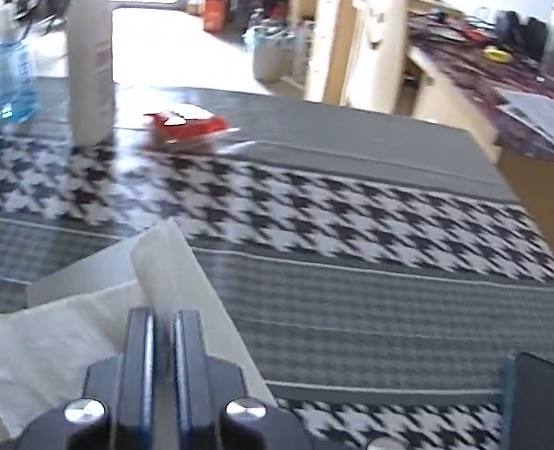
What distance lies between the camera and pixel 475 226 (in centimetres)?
42.3

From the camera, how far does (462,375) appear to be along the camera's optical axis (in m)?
0.283

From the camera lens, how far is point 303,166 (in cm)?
44.6

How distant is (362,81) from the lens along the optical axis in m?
1.268

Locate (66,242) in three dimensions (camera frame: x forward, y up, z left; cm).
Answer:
(30.6, -1.4, 15.1)

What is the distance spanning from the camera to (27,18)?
2901mm

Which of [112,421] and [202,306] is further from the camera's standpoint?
[202,306]

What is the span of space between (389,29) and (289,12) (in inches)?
75.55

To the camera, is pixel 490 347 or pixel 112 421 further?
pixel 490 347

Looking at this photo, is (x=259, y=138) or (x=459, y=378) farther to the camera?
(x=259, y=138)

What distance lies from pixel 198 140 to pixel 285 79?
7.644 ft

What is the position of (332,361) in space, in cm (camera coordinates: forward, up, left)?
(27.4, -8.3, -3.7)

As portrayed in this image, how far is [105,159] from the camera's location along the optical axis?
15.60 inches

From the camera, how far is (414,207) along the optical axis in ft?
1.402

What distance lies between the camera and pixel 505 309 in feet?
1.114

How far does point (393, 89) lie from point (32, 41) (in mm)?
2666

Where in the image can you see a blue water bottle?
(11, 76)

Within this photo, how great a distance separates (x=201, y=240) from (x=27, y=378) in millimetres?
226

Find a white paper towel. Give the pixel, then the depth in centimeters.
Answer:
[80, 331], 12.5 centimeters
